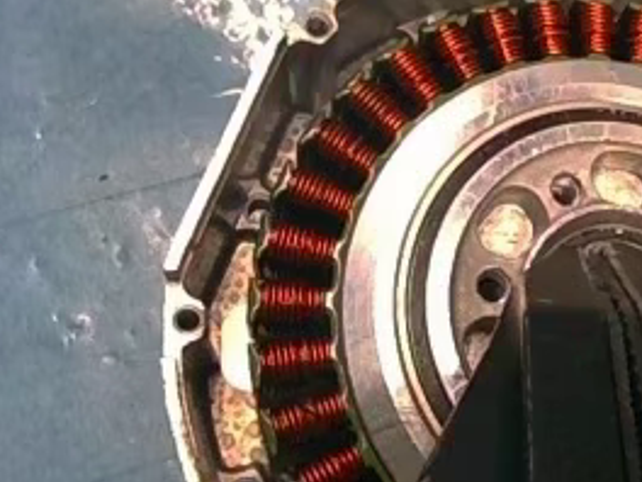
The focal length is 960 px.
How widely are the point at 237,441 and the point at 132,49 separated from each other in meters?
0.062

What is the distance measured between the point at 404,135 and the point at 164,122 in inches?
1.72

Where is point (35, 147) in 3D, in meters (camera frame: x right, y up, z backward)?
(-0.038, 0.013, -0.138)

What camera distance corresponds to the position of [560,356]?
7.6cm

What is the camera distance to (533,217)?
10.7 centimetres

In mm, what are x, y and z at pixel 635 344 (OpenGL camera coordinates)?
(25, -8, -76)

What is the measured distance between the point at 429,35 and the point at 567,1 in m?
0.019

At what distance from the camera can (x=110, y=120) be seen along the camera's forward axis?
0.139m

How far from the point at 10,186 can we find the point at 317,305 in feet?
0.175

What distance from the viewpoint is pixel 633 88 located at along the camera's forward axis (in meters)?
0.111

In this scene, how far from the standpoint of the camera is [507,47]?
0.369 ft

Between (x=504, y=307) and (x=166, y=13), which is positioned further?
(x=166, y=13)

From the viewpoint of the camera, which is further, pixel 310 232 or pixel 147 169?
pixel 147 169

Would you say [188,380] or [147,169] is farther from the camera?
[147,169]

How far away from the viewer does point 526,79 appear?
11.0 cm

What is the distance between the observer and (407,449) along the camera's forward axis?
0.101m

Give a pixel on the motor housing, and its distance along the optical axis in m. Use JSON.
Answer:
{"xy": [475, 203], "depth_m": 0.106}

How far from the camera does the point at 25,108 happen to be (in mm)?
139
